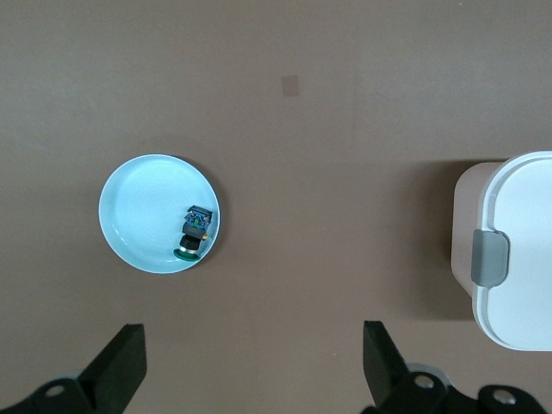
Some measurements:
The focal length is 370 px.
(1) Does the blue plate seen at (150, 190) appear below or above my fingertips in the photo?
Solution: above
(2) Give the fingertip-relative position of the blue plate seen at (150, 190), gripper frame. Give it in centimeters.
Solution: left 19 / up 3 / forward 40
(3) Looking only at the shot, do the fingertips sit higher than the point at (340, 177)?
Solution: no
